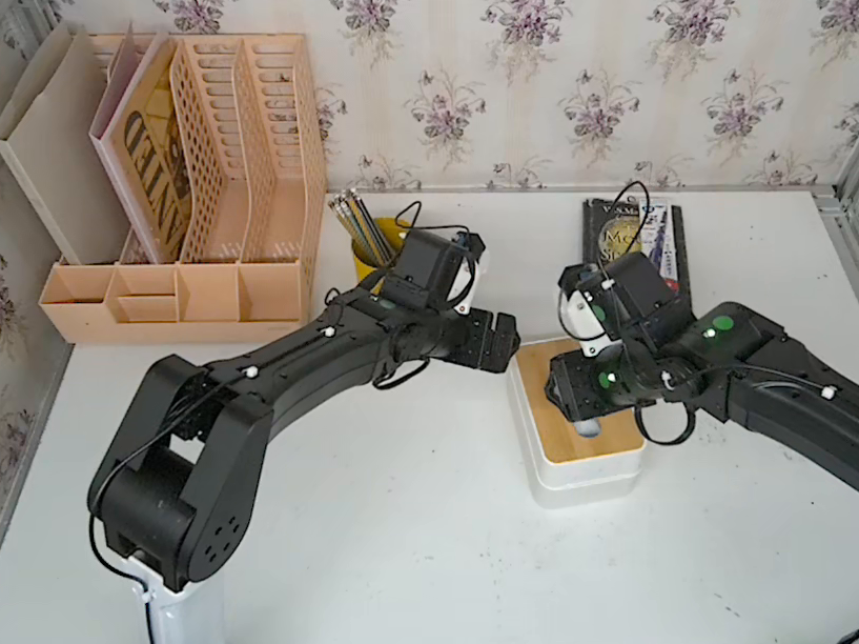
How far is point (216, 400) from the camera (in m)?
0.512
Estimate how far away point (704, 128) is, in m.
1.198
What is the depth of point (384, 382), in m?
0.785
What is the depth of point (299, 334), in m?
0.622
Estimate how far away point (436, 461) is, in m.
0.949
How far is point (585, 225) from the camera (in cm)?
116.6
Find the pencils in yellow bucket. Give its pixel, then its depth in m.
(359, 224), 0.988 m
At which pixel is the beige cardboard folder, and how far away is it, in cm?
(45, 119), 88.8 cm
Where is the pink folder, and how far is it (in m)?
(134, 55), 1.037 m
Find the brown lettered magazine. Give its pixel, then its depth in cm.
(147, 125), 95.4 cm
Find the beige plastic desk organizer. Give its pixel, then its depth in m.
(220, 138), 1.170 m
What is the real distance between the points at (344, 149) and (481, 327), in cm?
49.3
